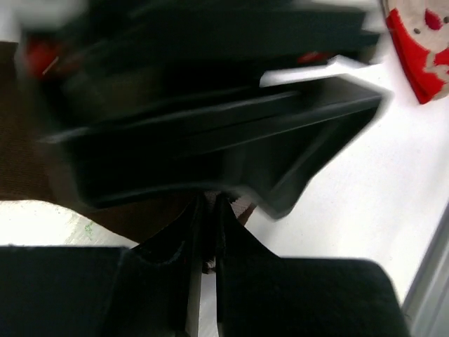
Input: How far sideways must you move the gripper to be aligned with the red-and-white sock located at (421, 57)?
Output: Right 170 millimetres
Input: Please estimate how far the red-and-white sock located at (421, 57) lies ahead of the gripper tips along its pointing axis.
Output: Approximately 139 millimetres
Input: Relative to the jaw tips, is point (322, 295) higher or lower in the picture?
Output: Lower
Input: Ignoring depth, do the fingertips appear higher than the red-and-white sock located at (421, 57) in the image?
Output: No
